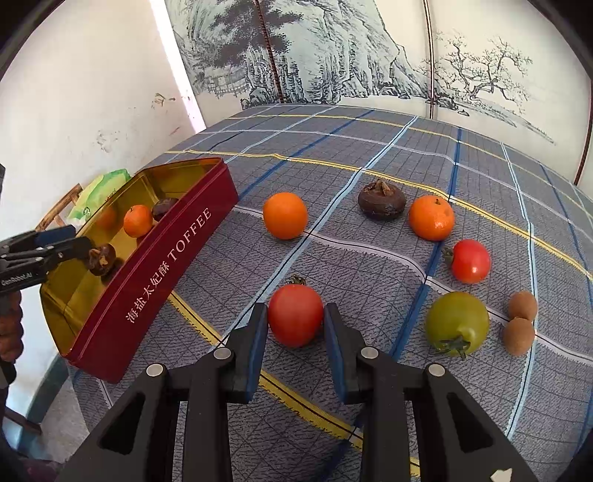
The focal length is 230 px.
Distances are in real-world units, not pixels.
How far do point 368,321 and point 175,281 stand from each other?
6.03 inches

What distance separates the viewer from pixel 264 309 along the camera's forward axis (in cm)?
11.3

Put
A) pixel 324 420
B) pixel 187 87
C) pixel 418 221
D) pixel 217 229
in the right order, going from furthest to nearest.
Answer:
pixel 187 87, pixel 217 229, pixel 418 221, pixel 324 420

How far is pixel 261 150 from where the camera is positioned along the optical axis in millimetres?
333

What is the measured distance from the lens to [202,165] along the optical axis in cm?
23.2

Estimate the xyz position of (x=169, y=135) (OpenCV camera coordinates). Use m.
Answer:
(-0.619, -0.573, 0.892)

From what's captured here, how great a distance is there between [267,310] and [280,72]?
780mm

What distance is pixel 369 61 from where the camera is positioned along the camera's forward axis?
0.44 meters

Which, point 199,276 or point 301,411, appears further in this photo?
point 199,276

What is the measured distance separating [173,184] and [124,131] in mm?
852

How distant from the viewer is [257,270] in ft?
0.56

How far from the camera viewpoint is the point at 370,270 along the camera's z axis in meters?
0.15

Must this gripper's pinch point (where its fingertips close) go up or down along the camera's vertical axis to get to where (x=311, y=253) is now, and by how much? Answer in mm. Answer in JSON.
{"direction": "up", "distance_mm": 35}

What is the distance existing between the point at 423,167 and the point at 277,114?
417 mm

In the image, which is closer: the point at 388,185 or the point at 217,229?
the point at 388,185

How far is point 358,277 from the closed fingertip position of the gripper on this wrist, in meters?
0.05

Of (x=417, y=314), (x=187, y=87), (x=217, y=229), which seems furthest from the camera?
(x=187, y=87)

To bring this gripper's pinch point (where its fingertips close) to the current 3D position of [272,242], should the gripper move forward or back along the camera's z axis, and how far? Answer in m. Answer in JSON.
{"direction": "forward", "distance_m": 0.058}

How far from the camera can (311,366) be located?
0.11 metres

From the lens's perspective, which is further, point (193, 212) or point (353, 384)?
point (193, 212)

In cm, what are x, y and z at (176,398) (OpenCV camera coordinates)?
(-4.2, 5.2, 6.0)

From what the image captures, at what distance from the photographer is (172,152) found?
0.46 meters

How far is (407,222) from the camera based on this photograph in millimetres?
177

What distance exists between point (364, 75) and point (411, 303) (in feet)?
2.10

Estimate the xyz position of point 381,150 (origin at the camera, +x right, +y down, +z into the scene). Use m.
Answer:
(0.119, -0.140, 0.277)

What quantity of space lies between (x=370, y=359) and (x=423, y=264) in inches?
4.08

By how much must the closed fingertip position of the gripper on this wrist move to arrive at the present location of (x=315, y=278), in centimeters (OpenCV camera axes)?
(1.3, -1.8, 2.7)
